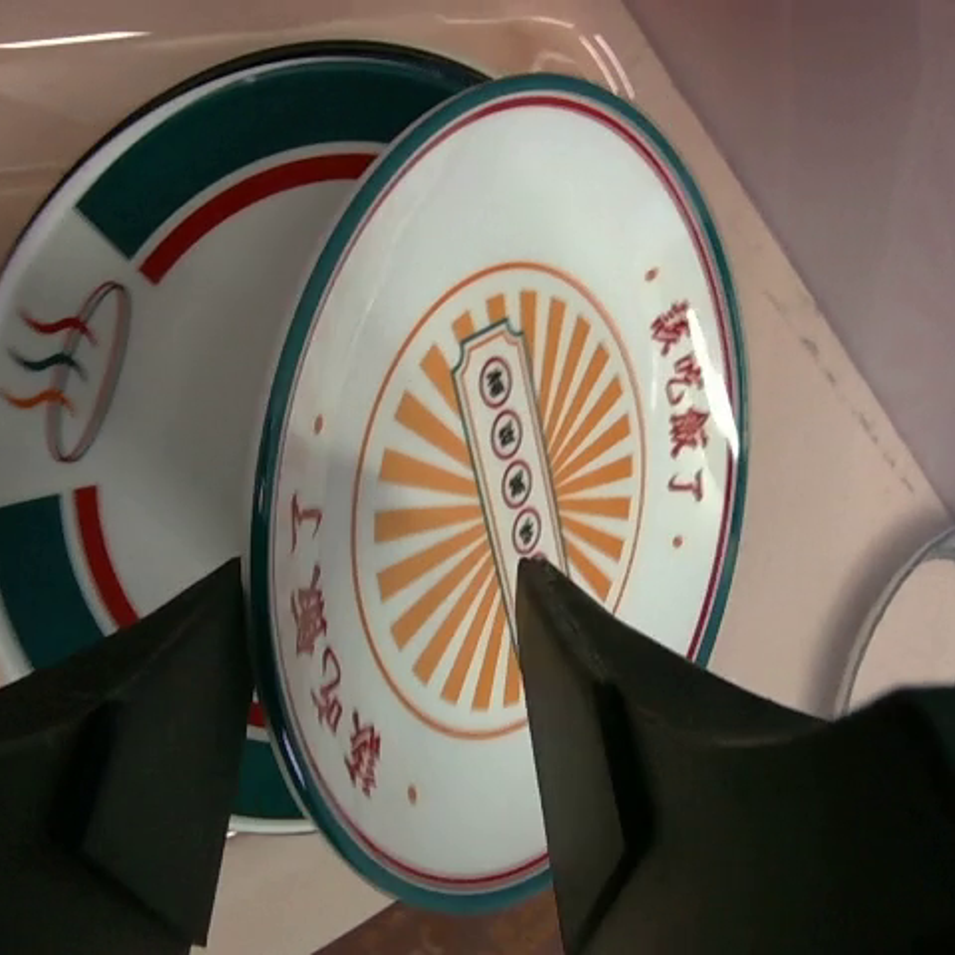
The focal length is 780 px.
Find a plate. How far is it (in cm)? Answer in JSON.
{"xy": [128, 339], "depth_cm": 17.7}
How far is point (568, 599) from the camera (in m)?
0.117
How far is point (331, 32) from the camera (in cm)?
22.1
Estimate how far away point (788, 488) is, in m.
0.390
